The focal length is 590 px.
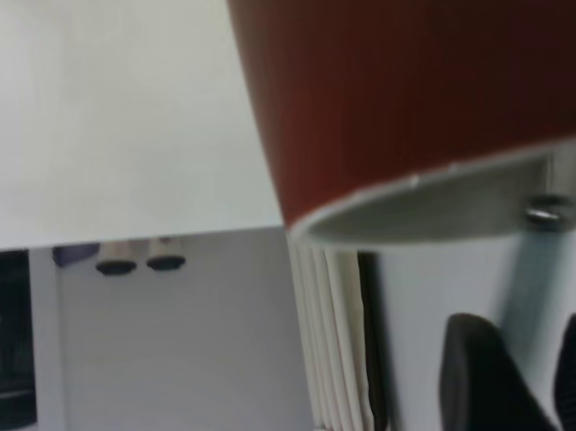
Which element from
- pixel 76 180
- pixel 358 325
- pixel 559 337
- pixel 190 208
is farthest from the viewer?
pixel 358 325

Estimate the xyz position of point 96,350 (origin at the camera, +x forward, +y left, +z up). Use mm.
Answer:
(1252, 403, -285)

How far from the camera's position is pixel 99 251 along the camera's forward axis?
4.188ft

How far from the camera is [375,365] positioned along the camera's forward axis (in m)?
1.065

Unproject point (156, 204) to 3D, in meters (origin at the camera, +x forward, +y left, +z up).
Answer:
(0.430, 0.095, 0.008)

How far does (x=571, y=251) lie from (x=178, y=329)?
3.035 ft

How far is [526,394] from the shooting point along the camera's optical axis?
92 millimetres

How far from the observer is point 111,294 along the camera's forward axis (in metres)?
1.275

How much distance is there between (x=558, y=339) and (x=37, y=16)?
48.9cm

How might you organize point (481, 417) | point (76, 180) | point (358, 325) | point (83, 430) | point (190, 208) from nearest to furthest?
point (481, 417) → point (76, 180) → point (190, 208) → point (358, 325) → point (83, 430)

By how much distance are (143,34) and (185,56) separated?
0.069 ft

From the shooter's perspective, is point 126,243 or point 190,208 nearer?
point 190,208

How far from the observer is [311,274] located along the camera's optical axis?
111.2 cm

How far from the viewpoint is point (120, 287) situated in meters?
1.278

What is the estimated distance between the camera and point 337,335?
3.473ft

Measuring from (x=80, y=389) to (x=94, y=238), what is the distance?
2.762 ft

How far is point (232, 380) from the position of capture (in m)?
1.237

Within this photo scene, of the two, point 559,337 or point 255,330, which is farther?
point 255,330

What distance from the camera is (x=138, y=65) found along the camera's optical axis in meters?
0.251

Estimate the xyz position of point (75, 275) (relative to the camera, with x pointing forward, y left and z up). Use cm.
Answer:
(128.3, 45.8, -13.0)

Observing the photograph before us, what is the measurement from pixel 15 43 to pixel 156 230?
0.933ft

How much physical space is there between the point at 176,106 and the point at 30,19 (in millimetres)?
79

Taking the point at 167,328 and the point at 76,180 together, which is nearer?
the point at 76,180
